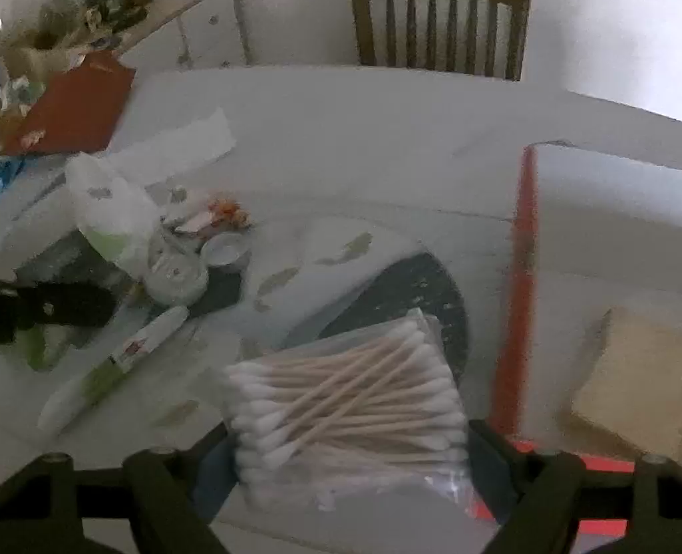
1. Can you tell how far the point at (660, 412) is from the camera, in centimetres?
24.4
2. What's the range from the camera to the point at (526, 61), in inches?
46.3
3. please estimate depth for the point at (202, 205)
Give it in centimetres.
43.6
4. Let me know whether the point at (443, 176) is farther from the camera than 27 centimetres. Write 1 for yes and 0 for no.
1
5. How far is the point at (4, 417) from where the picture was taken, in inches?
12.6
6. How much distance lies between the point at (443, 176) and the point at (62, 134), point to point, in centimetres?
50.5
